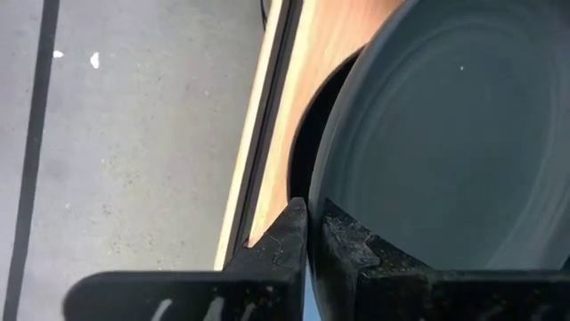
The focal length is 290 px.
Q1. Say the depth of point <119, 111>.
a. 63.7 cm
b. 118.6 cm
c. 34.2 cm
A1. b. 118.6 cm

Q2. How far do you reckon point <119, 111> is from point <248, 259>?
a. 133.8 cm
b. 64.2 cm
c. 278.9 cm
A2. a. 133.8 cm

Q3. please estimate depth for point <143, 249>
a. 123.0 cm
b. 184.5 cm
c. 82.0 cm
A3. a. 123.0 cm

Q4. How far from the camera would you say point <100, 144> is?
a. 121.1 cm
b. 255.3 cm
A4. a. 121.1 cm

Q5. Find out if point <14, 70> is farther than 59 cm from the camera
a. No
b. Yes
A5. b. Yes

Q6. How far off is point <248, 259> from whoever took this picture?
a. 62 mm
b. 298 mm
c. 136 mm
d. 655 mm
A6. a. 62 mm

